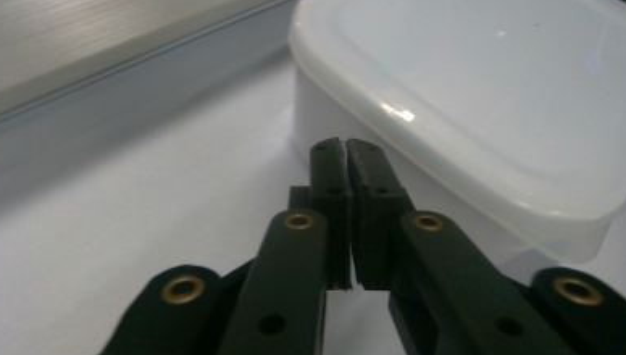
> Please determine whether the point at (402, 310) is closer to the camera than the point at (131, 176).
yep
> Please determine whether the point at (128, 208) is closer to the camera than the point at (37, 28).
yep
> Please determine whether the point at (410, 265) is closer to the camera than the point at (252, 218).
yep
